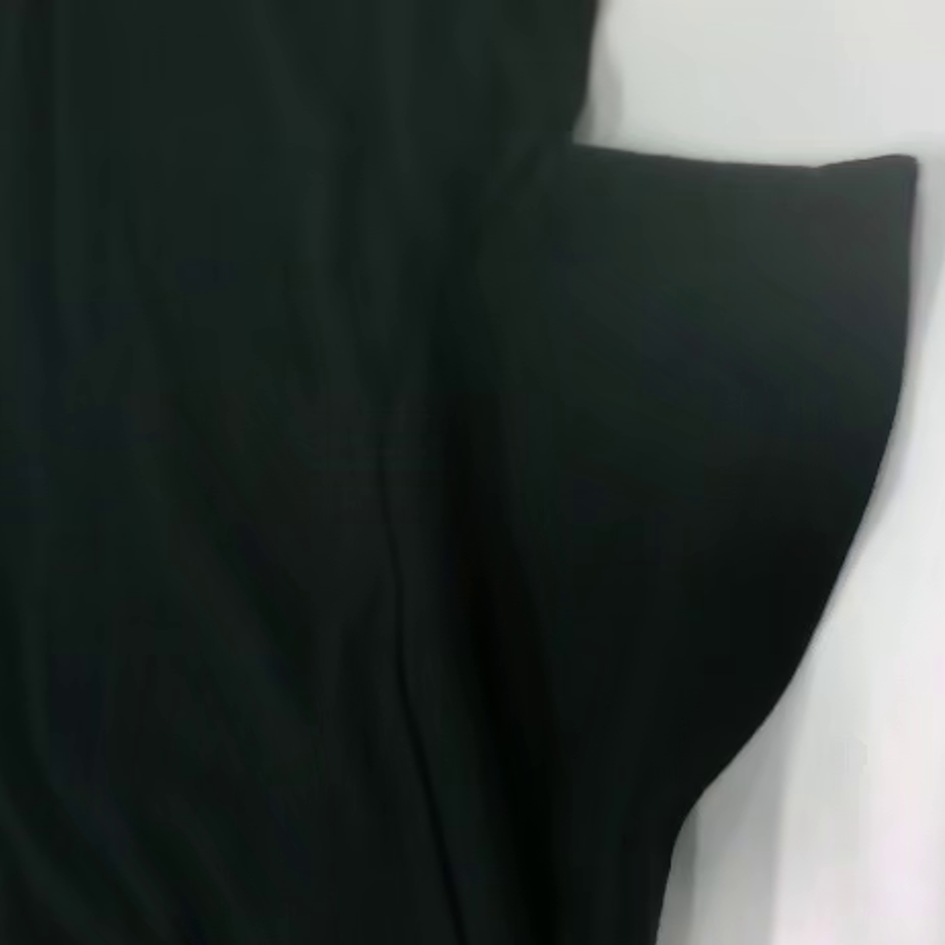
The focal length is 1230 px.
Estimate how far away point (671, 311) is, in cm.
26.6
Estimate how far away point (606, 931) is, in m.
0.242
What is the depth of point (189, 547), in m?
0.332
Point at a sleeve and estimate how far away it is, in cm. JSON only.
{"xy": [690, 367], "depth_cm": 26.0}
